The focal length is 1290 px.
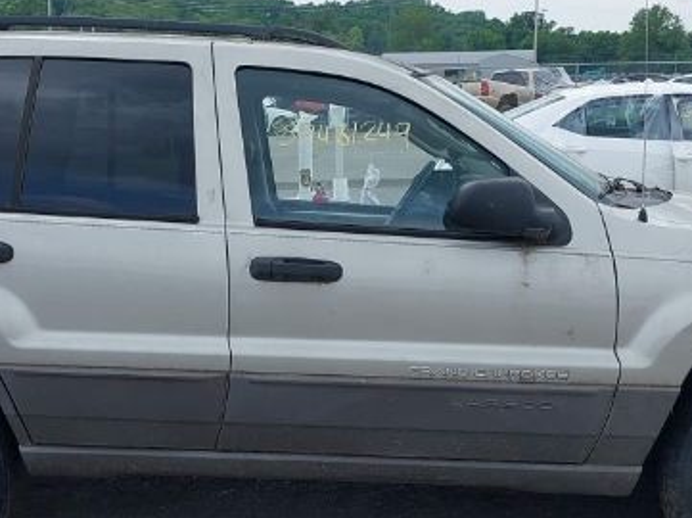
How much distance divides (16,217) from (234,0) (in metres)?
13.8

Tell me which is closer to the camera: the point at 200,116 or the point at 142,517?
the point at 200,116

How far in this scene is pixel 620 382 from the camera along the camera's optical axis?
13.7ft

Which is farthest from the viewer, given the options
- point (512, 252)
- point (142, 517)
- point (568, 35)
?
point (568, 35)

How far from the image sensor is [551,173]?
14.1ft

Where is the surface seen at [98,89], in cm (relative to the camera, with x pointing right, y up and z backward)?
(-84, 58, -435)

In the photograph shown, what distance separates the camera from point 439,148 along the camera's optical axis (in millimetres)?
4336

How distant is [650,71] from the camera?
43807mm

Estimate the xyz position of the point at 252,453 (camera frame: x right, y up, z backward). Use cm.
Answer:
(-32, -66, -430)

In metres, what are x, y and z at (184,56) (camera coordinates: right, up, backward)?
(-0.55, 0.69, -4.36)

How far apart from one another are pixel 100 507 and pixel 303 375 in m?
1.47

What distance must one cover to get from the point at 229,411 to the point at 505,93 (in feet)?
102

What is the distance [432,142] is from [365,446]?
1.03m

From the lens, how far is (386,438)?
4244 mm

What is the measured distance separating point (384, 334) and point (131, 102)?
1161mm

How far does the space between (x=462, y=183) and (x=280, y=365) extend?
0.85 m

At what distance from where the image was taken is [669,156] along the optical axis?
11838 mm

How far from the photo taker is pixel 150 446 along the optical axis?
14.1 feet

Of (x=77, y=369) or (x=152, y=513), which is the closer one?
(x=77, y=369)

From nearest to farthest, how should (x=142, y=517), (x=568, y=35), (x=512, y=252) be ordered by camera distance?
(x=512, y=252) < (x=142, y=517) < (x=568, y=35)

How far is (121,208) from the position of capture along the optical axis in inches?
166

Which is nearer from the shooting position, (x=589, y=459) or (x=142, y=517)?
(x=589, y=459)

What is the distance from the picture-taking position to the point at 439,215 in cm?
424
